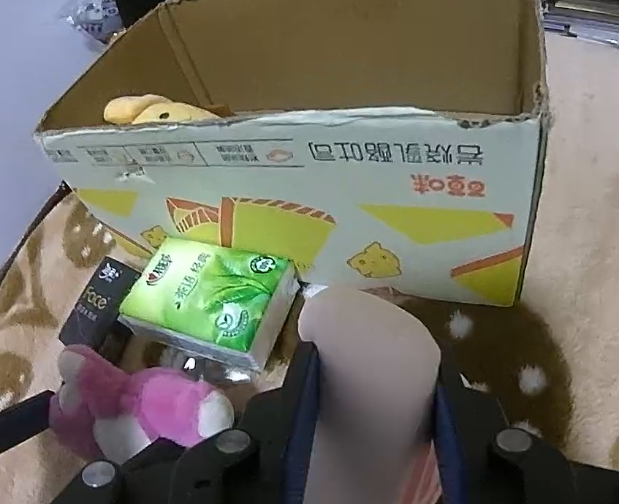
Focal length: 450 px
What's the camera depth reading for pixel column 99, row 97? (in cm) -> about 24.4 cm
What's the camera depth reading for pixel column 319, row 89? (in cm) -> about 29.7 cm
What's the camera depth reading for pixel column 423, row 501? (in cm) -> about 11.9 cm
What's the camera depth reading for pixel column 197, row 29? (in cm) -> about 28.1 cm
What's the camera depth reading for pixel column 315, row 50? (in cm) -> about 27.0 cm
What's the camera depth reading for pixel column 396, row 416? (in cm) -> about 10.1 cm
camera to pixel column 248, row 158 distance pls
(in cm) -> about 16.3 cm
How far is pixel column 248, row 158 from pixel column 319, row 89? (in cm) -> about 15.7 cm
